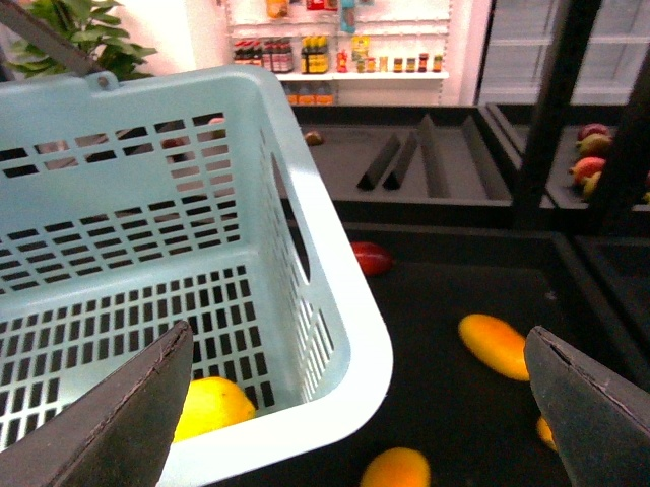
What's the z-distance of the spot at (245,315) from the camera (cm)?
Approximately 40 cm
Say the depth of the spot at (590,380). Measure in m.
Approximately 0.08 m
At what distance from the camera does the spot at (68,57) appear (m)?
Approximately 0.28 m
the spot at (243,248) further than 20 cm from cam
Yes
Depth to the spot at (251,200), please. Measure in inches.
Approximately 15 in
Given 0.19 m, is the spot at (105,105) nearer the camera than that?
No
